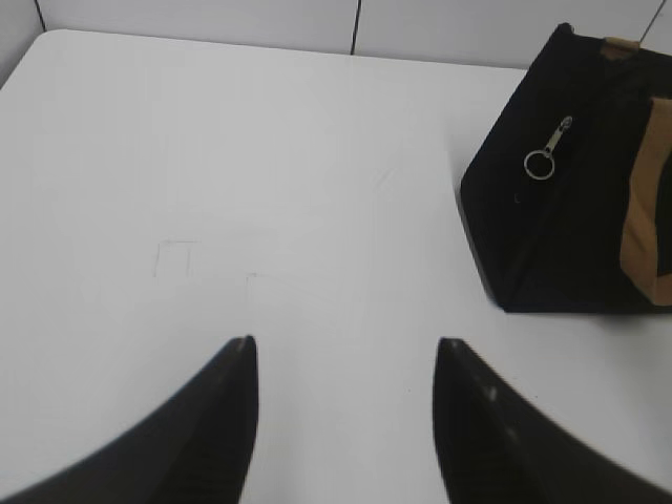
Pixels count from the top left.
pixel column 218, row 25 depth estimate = 66.2 cm
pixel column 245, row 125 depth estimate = 57.2 cm
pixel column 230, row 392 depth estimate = 9.4 cm
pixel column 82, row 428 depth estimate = 33.6 cm
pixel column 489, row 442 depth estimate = 8.3 cm
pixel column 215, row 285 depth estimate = 42.0 cm
